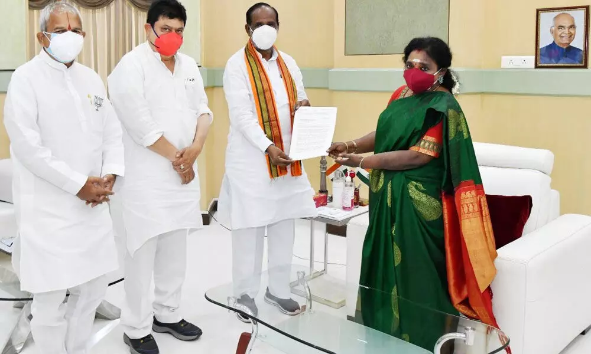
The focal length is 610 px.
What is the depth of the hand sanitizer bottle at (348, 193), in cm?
356.4
